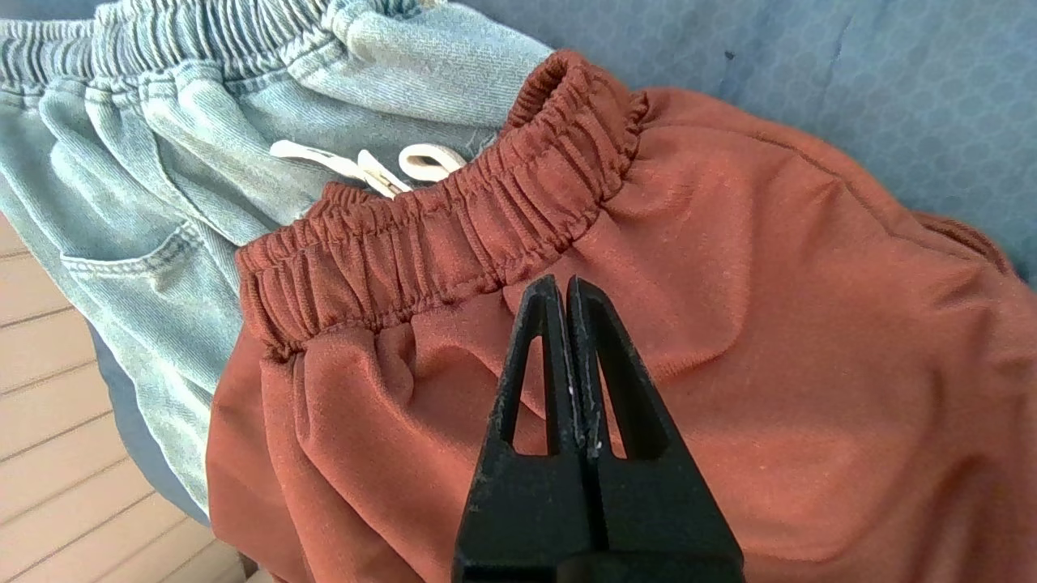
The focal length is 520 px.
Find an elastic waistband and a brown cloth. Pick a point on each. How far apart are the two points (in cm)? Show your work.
Elastic waistband: pixel (379, 260), depth ≈ 15.9 cm
Brown cloth: pixel (830, 312), depth ≈ 16.6 cm
Difference across the image ≈ 14.3 cm
Depth difference = 16.6 − 15.9 = 0.7 cm
Straight-line distance = √(difference across the image² + depth difference²) = √(14.3² + 0.7²) = 14.3 cm
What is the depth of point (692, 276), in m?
0.165
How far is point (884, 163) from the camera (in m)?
0.180
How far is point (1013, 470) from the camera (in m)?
0.161
